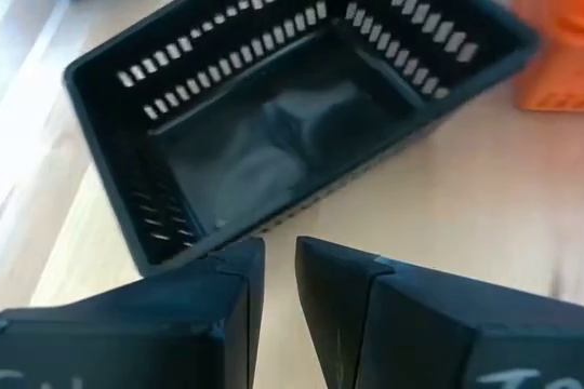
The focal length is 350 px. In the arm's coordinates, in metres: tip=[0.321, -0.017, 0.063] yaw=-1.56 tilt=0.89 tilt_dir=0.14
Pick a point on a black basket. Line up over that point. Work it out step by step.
Black basket: at (248, 97)
Going straight down, the gripper lands at: (289, 303)
Gap right in the image: about -0.016 m
Gap up in the image: about 0.120 m
Image right, in the arm's axes = (cos(yaw), sin(yaw)) = (cos(-1.56), sin(-1.56)) = (0.011, -1.000)
Image up, in the arm's axes = (-sin(yaw), cos(yaw)) = (1.000, 0.011)
Move = gap right * image right + gap up * image up = -0.016 * (0.011, -1.000) + 0.120 * (1.000, 0.011) = (0.120, 0.017) m
New position = tip + move = (0.321, -0.017) + (0.120, 0.017) = (0.441, 0.000) m
Distance to move = sqrt(0.120^2 + 0.017^2) = 0.121 m
Lined up before moving (within 0.02 m)? 0.121 >= 0.02, so no
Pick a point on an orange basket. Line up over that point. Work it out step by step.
Orange basket: at (553, 81)
Going straight down, the gripper lands at: (289, 303)
Gap right in the image: about 0.125 m
Gap up in the image: about 0.084 m
Image right, in the arm's axes = (cos(yaw), sin(yaw)) = (cos(-1.56), sin(-1.56)) = (0.011, -1.000)
Image up, in the arm's axes = (-sin(yaw), cos(yaw)) = (1.000, 0.011)
Move = gap right * image right + gap up * image up = 0.125 * (0.011, -1.000) + 0.084 * (1.000, 0.011) = (0.085, -0.124) m
New position = tip + move = (0.321, -0.017) + (0.085, -0.124) = (0.406, -0.141) m
Distance to move = sqrt(0.085^2 + (-0.124)^2) = 0.150 m
Lined up before moving (within 0.02 m)? 0.150 >= 0.02, so no
